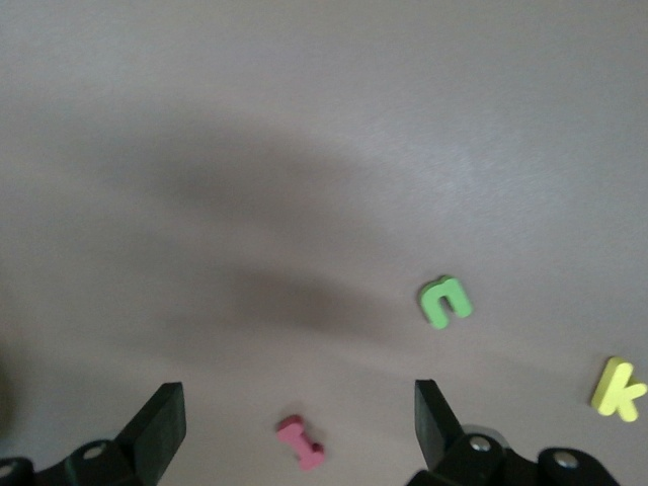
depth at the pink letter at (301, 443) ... 234mm
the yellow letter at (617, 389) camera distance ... 219mm
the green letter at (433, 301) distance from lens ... 215mm
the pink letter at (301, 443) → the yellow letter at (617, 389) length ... 184mm
